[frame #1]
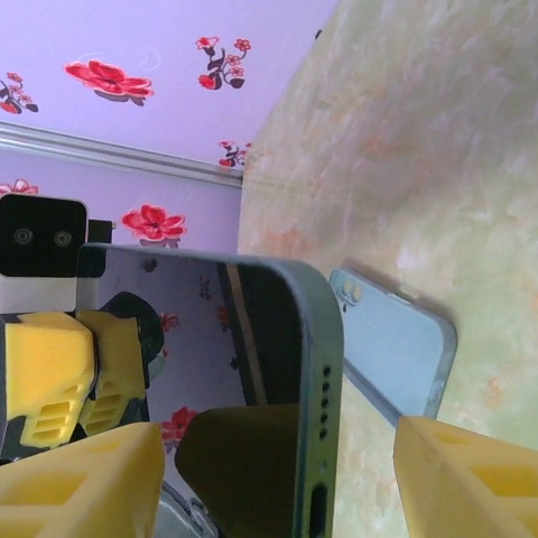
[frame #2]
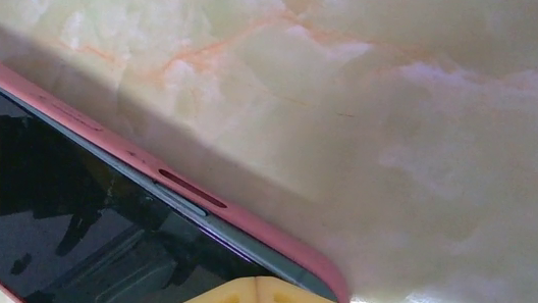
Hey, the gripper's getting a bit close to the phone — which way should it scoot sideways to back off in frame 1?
left
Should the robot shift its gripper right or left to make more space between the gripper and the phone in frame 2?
right
